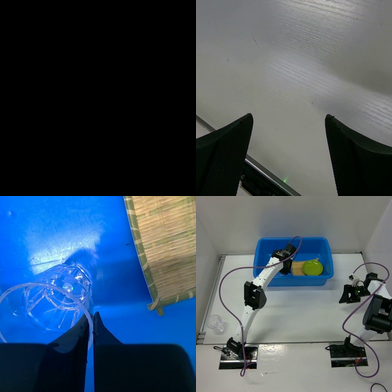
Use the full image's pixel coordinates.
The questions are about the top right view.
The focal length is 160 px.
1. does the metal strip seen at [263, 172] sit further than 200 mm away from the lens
Yes.
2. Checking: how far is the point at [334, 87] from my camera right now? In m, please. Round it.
0.19 m.
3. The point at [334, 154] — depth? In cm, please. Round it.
11 cm.
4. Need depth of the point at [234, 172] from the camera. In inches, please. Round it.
4 in.
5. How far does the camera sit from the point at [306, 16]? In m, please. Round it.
0.17 m.
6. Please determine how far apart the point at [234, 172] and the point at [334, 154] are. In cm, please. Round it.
7 cm.
